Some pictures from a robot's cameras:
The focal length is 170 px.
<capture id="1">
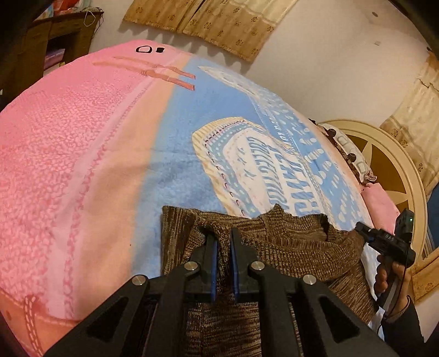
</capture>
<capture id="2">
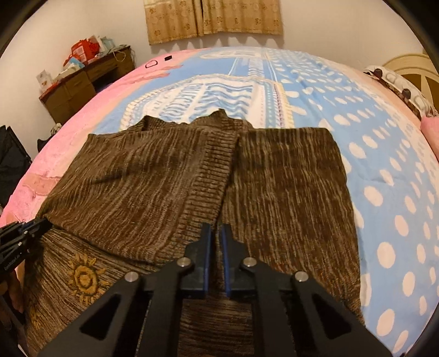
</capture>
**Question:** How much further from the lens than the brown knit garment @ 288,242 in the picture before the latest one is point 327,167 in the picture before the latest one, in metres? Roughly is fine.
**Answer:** Around 0.36 m, I think.

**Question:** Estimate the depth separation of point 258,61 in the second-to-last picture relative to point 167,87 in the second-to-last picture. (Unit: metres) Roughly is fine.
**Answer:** Point 258,61 in the second-to-last picture is 1.19 m farther back.

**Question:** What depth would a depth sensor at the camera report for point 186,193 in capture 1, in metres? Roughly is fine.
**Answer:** The camera is 0.16 m from point 186,193 in capture 1.

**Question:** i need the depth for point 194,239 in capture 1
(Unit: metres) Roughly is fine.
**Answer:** 0.12 m from the camera.

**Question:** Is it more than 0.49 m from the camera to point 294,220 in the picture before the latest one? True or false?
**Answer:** False.

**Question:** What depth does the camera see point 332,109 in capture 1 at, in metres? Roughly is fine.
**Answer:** Roughly 1.53 m.

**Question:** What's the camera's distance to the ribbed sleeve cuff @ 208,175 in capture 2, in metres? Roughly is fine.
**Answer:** That's 0.15 m.

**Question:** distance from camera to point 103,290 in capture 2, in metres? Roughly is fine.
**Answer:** Roughly 0.10 m from the viewpoint.

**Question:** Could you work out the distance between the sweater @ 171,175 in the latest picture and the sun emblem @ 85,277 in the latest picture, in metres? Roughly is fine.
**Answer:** The distance is about 0.13 m.

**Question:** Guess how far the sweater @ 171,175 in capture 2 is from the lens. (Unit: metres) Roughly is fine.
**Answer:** I'd say 0.16 m.

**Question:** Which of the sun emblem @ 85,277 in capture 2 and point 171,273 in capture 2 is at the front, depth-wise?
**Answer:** Point 171,273 in capture 2 is nearer.

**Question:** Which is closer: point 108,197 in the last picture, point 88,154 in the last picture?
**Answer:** The closer one is point 108,197 in the last picture.

